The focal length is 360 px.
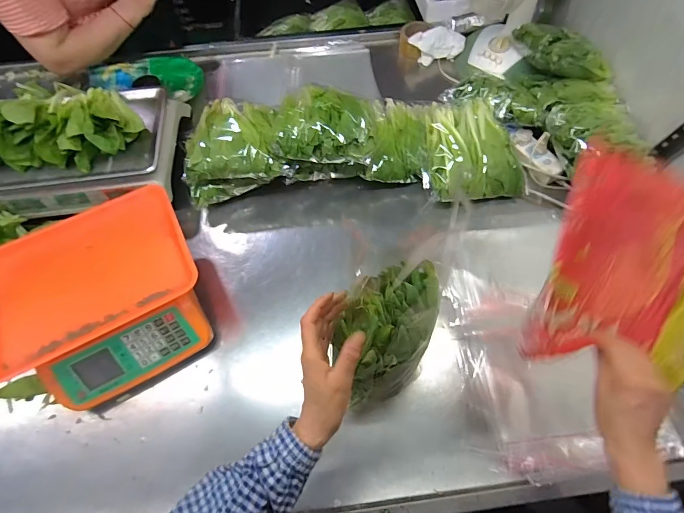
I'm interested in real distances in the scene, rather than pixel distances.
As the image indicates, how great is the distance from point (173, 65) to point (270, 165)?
52.7 centimetres

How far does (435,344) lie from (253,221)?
0.44 metres

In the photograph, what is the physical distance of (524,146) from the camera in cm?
71.7

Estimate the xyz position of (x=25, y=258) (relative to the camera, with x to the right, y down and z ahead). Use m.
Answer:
(-0.488, 0.001, 0.581)

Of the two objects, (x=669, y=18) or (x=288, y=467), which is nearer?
(x=288, y=467)

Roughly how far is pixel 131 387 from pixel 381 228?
0.53 meters

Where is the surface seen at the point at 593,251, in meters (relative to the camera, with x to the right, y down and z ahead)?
(0.315, -0.007, 0.436)

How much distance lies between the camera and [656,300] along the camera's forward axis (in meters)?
0.41

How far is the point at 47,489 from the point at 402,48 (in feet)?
3.64

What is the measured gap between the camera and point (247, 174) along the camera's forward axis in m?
0.67

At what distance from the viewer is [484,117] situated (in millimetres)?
680

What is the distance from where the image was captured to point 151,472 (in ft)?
1.76

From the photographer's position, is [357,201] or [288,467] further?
[357,201]

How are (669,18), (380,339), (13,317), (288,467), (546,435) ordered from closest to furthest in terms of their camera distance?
1. (288,467)
2. (380,339)
3. (546,435)
4. (13,317)
5. (669,18)

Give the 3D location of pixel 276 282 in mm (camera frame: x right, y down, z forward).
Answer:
(-119, 47, 670)

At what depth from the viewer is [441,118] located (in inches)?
26.69

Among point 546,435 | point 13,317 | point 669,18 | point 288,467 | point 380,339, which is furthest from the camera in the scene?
point 669,18

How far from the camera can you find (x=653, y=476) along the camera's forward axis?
1.129ft

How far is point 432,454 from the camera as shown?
521 millimetres

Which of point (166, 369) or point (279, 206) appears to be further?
point (279, 206)

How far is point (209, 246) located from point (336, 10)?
0.83m

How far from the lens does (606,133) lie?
0.64 metres

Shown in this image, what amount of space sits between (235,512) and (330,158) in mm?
520
